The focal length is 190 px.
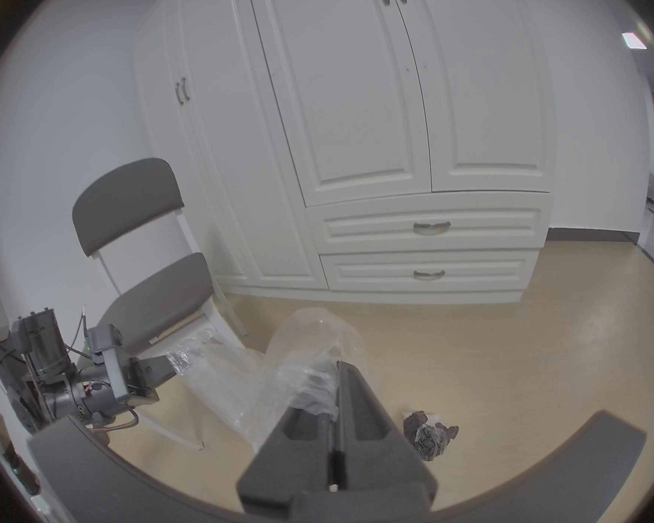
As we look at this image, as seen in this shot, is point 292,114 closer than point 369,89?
No

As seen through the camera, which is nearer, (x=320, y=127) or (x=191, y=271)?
(x=191, y=271)

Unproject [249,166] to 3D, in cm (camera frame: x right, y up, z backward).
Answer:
(-27.6, 33.8, -62.2)

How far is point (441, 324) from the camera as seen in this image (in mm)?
617

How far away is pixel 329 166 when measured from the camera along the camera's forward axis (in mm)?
548

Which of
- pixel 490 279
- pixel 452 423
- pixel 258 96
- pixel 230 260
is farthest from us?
pixel 230 260

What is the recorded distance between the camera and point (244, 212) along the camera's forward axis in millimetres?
742

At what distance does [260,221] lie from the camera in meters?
0.744

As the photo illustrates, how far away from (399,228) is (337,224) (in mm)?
200

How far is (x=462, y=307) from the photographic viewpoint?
2.129ft

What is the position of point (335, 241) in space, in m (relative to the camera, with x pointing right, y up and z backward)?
(0.030, 0.070, -0.679)

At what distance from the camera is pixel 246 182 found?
0.663 metres

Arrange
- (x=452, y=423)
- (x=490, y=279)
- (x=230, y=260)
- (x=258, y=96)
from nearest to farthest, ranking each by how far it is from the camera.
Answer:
(x=452, y=423) → (x=258, y=96) → (x=490, y=279) → (x=230, y=260)

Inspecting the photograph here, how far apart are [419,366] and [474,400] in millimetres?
192

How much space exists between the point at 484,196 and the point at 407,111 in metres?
0.311

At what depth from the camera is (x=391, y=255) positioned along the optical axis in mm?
641

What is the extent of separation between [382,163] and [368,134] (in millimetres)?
87

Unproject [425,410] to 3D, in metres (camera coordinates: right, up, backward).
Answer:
(0.261, -0.395, -0.397)

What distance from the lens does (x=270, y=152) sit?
57.3cm

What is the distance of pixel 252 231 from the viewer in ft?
2.569

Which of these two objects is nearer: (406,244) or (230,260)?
(406,244)

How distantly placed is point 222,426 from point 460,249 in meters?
0.955

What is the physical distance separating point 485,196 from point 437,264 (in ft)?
0.869
